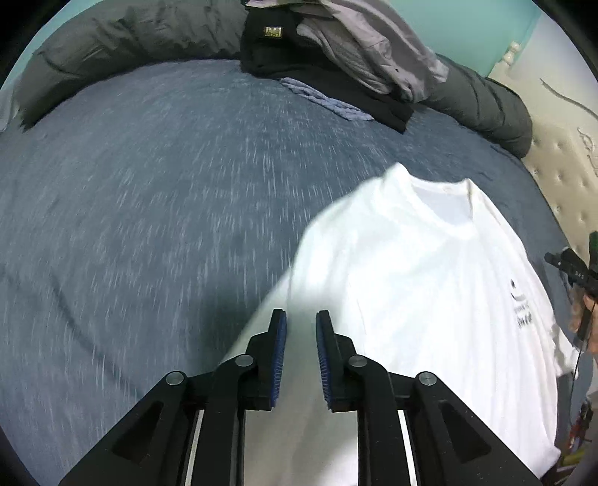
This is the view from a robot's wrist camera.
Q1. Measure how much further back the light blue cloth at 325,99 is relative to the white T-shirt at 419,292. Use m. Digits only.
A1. 0.134

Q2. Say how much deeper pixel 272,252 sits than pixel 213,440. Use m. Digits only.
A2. 0.132

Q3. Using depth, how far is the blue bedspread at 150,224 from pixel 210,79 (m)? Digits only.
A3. 0.294

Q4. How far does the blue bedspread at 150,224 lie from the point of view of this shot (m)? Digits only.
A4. 0.156

